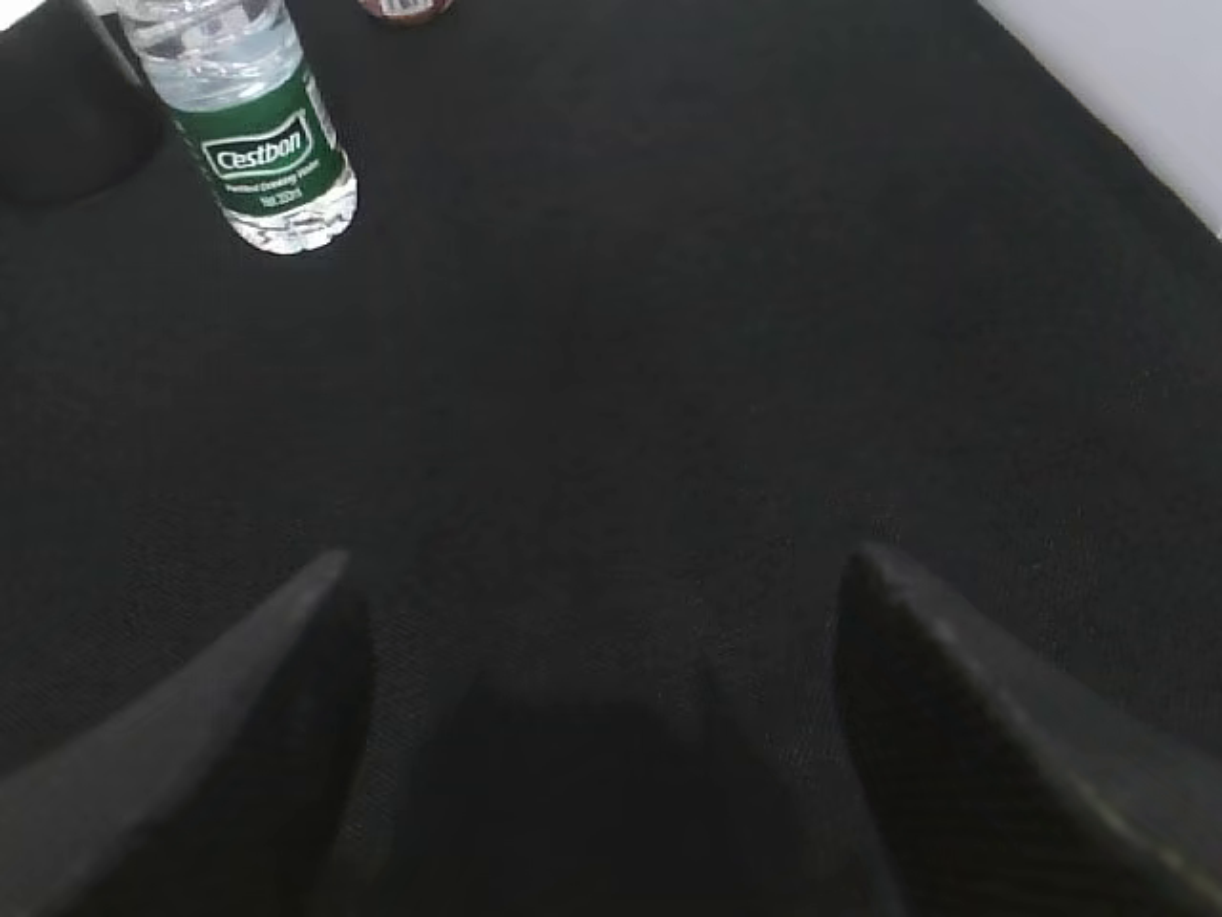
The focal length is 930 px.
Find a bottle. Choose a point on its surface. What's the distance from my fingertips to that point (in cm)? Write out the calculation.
Where the fingertips would meet: at (606, 620), depth ~ 12.1 cm
Bottle: at (222, 62), depth ~ 33.9 cm
Ahead = object depth - fingertip depth = 33.9 - 12.1 = 21.8 cm
Right of the fingertips ~ -14.0 cm
Down from the fingertips ~ -15.5 cm
Total distance = sqrt(ahead**2 + right**2 + down**2) = sqrt(21.8**2 + (-14.0)**2 + (-15.5)**2) = 30.2 cm
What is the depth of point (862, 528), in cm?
31.1
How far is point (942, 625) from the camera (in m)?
0.094
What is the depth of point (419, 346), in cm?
37.2
